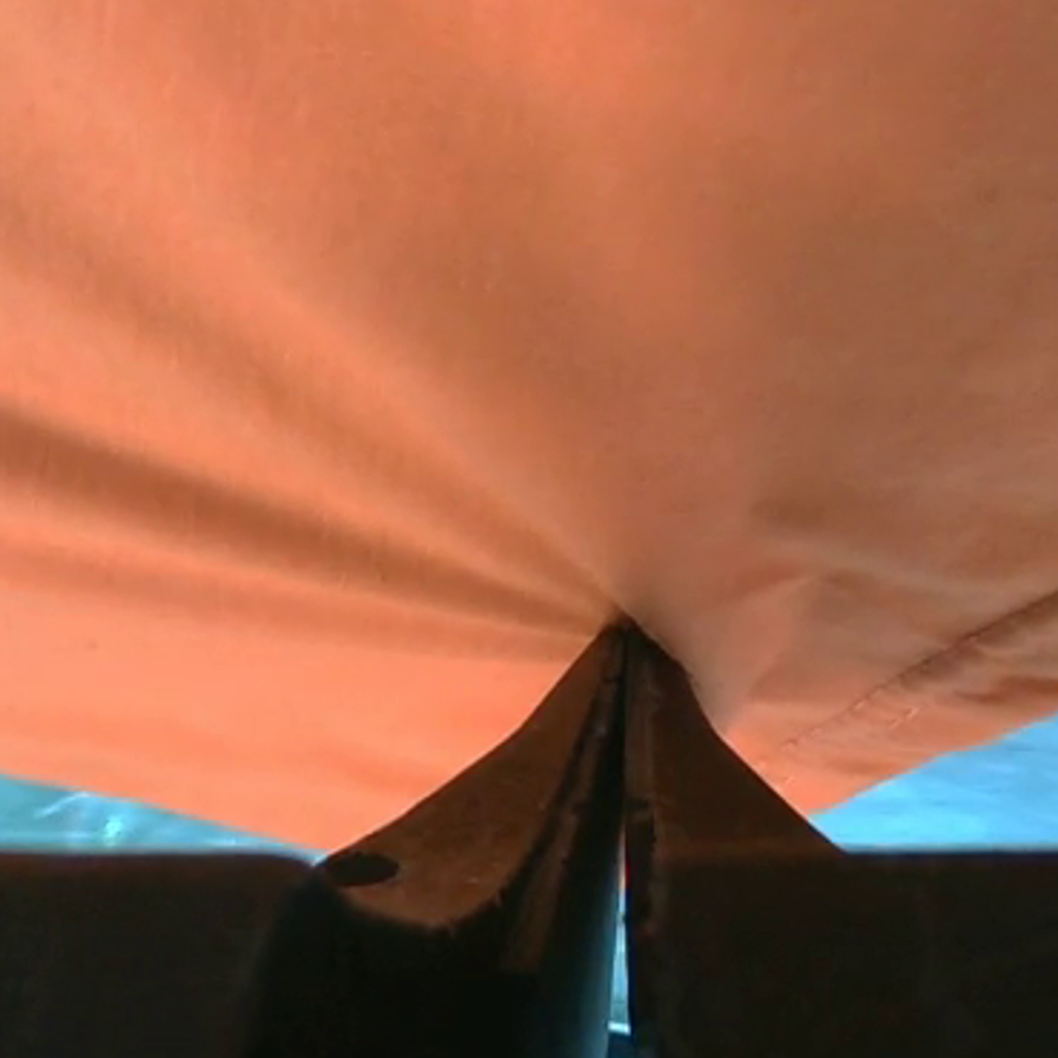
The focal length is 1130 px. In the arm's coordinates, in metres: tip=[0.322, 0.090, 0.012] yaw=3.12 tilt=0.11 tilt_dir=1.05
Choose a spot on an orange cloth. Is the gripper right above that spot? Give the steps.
Orange cloth: pixel (950, 276)
Spot straight below the gripper: (632, 639)
Offset right in the image ~ 0.030 m
Offset up in the image ~ 0.068 m
Image right, in the arm's axes = (cos(yaw), sin(yaw)) = (cos(3.12), sin(3.12)) = (-1.000, 0.022)
Image up, in the arm's axes = (-sin(yaw), cos(yaw)) = (-0.022, -1.000)
Move = offset right * image right + offset up * image up = 0.030 * (-1.000, 0.022) + 0.068 * (-0.022, -1.000) = (-0.031, -0.067) m
Target = tip + move = (0.322, 0.090) + (-0.031, -0.067) = (0.291, 0.023) m
Length of the move = sqrt((-0.031)**2 + (-0.067)**2) = 0.074 m
Lined up (within 0.02 m)? 0.074 >= 0.02, so no
